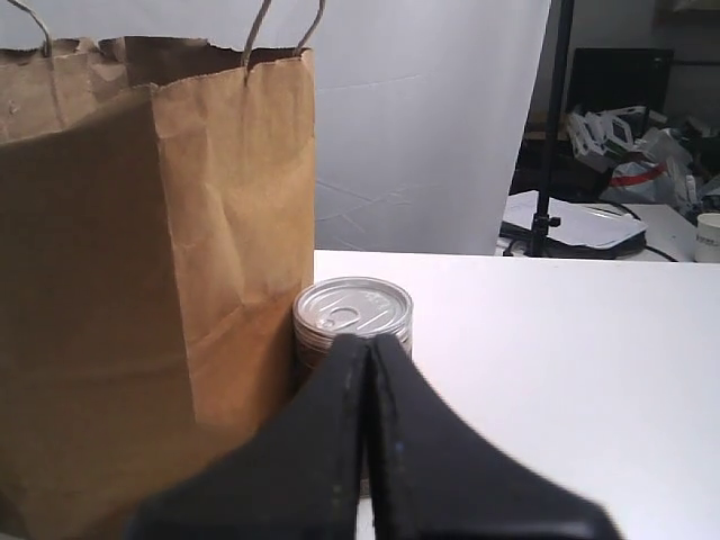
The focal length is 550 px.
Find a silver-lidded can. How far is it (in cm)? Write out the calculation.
Position in the image: (352, 306)
Endpoints: (294, 324), (412, 309)
Apparent size = √((412 - 294)² + (324 - 309)²) = 119 px
Physical size ≈ 7.2 cm
Distance = focal length · physical size / apparent size = 550 · 7.2 / 119 = 33.3 cm
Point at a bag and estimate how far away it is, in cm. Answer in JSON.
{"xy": [147, 281], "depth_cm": 24.6}
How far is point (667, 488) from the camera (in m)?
0.367
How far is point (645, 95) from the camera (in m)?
3.450
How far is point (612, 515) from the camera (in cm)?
34.8
